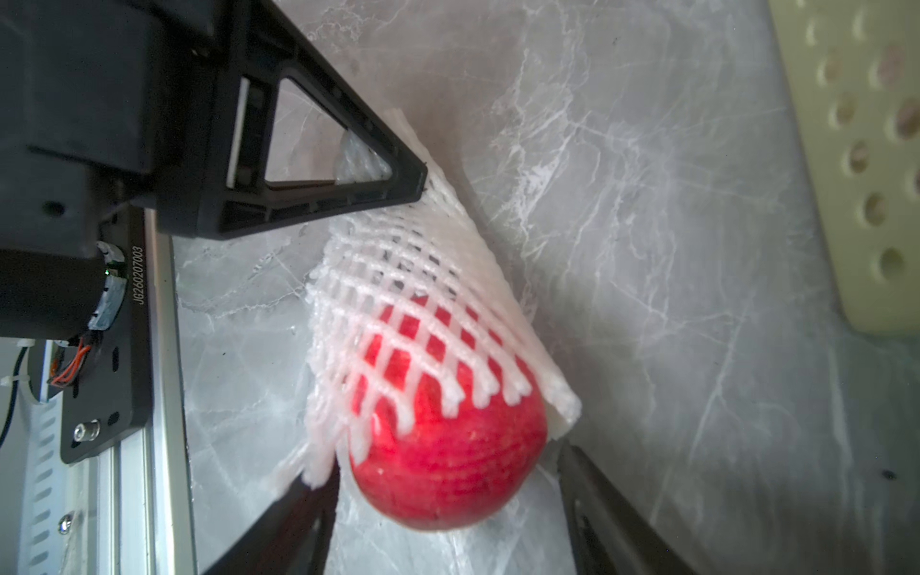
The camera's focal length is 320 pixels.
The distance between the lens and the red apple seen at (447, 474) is 79 mm.
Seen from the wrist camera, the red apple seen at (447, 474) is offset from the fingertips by 1 mm left.
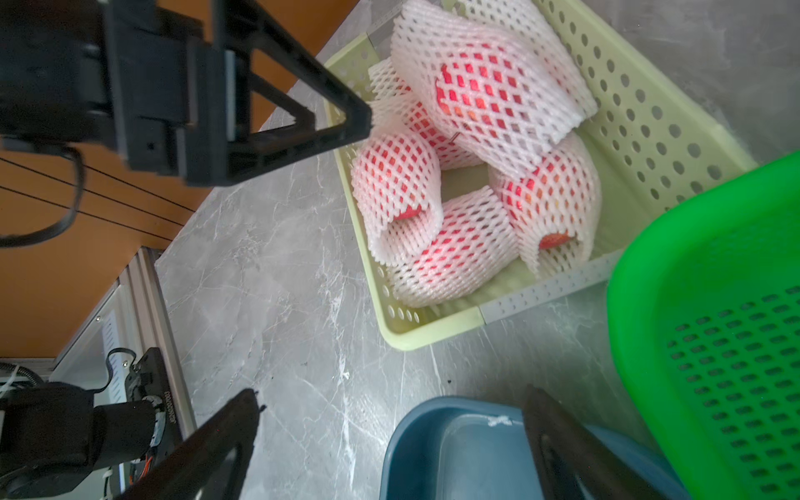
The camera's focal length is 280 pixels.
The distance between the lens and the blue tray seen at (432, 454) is 221 mm.
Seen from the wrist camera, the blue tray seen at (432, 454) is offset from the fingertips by 32 mm right.
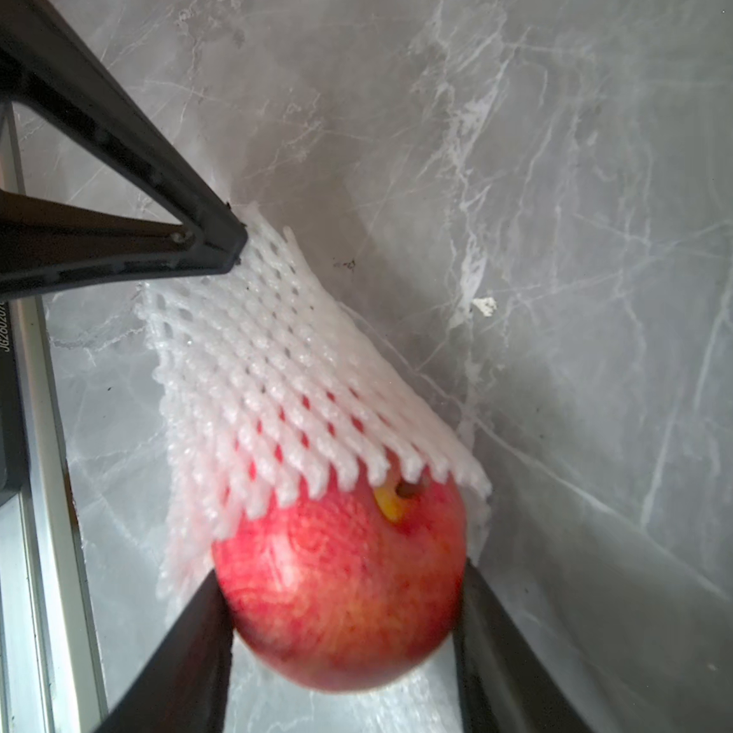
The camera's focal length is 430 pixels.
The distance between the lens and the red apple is 80 mm.
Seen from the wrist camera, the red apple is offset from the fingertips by 1 mm left.
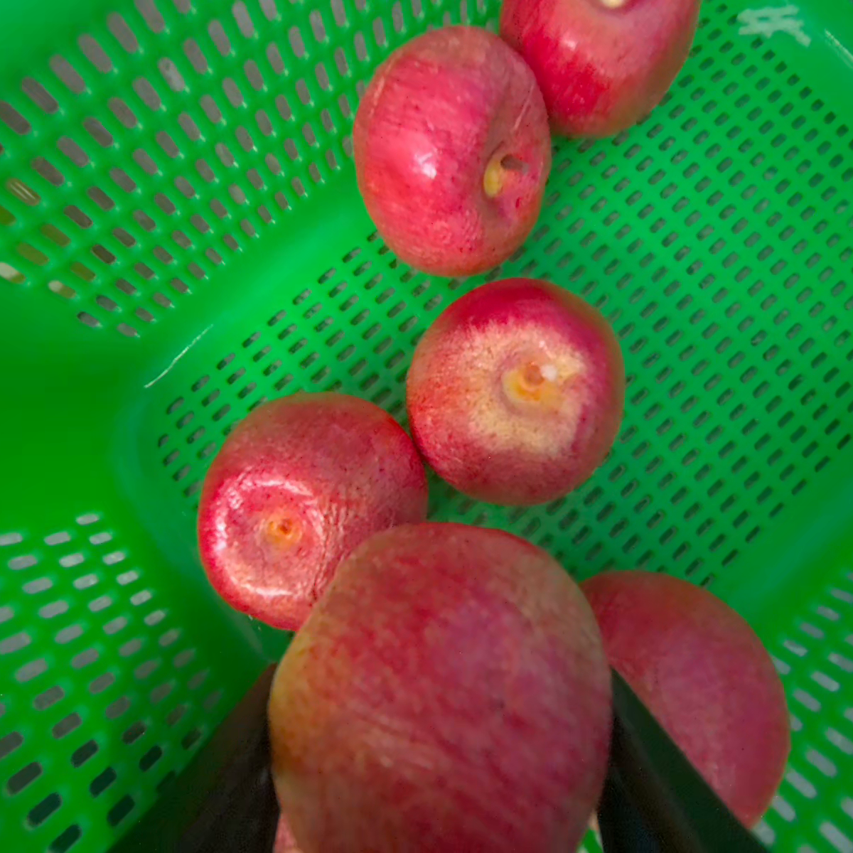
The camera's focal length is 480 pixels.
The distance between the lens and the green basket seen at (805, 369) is 175 mm.
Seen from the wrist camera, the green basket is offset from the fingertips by 132 mm right.
